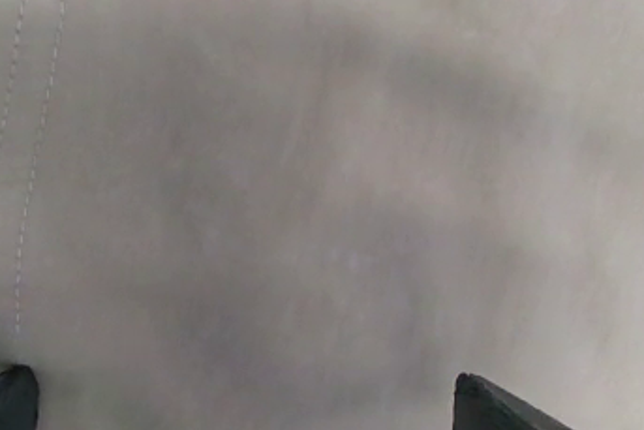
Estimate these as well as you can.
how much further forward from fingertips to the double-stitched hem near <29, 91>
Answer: 3.3 centimetres
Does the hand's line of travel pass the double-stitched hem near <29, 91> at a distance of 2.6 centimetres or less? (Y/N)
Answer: N
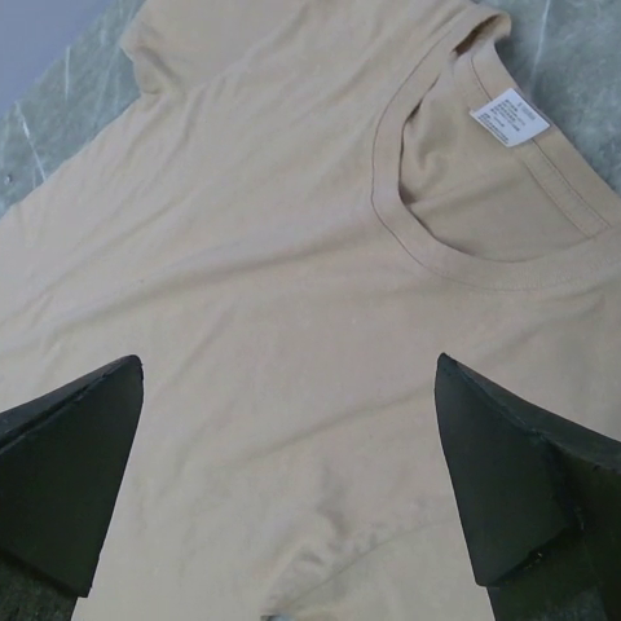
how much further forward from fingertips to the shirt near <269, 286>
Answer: 16.0 centimetres
